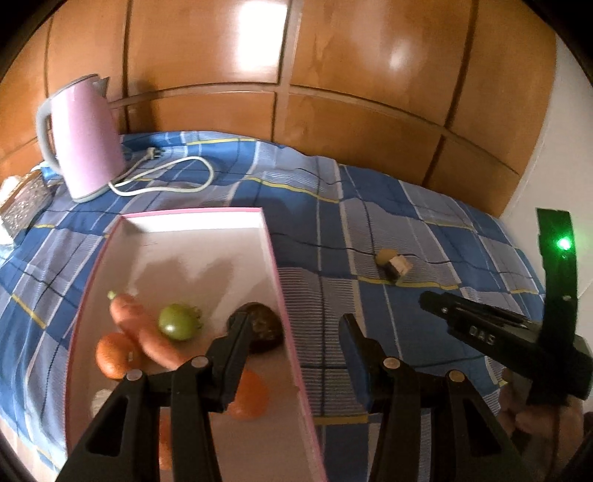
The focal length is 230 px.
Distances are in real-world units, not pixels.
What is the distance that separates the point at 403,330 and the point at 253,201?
0.258 m

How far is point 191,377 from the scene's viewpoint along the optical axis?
65 mm

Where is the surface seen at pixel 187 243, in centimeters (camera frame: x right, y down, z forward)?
(-12.5, -1.7, 24.7)

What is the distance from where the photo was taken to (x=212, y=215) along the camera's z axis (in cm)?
25.8

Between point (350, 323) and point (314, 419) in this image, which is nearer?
point (350, 323)

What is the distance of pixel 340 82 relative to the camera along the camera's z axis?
0.346m

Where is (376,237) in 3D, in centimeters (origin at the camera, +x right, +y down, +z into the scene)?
(11.5, -3.0, 30.5)

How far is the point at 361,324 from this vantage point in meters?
0.211

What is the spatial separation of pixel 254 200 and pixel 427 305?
26.4cm

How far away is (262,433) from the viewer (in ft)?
0.420

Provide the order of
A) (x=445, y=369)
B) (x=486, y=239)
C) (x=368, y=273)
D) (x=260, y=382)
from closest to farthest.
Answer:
1. (x=260, y=382)
2. (x=445, y=369)
3. (x=368, y=273)
4. (x=486, y=239)

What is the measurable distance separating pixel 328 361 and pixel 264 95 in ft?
1.543

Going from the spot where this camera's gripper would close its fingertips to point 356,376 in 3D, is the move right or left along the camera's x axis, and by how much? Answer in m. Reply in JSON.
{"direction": "right", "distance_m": 0.025}

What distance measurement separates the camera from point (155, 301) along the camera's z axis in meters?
0.189

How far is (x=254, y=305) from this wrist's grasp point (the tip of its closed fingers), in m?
0.061

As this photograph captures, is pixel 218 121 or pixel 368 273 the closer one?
pixel 368 273

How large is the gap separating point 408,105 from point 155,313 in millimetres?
569

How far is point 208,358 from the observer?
0.077 m

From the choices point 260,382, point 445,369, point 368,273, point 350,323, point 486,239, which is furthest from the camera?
point 486,239

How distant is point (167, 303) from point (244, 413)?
126 millimetres

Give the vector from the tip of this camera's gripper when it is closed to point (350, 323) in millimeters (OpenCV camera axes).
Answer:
(28, -3, -26)

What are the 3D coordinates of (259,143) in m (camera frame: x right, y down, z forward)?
(-0.070, -0.235, 0.421)

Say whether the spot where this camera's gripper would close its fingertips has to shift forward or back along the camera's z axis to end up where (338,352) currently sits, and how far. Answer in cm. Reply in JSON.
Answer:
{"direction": "forward", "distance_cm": 5.4}

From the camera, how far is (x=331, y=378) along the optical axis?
0.167m

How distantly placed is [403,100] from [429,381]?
51.5 cm

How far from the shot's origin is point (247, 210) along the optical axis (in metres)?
0.265

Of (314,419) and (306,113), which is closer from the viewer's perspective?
(314,419)
